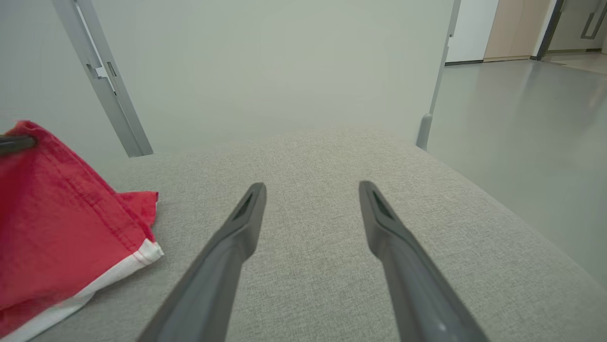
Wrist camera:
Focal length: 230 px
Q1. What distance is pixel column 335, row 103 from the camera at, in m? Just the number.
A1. 0.767

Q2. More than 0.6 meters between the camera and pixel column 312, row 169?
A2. No

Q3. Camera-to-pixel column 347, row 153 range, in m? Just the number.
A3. 0.382

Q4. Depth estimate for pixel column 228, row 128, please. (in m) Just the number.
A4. 0.724

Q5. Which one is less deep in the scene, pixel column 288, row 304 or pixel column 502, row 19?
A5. pixel column 288, row 304

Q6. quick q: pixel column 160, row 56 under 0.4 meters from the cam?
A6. No

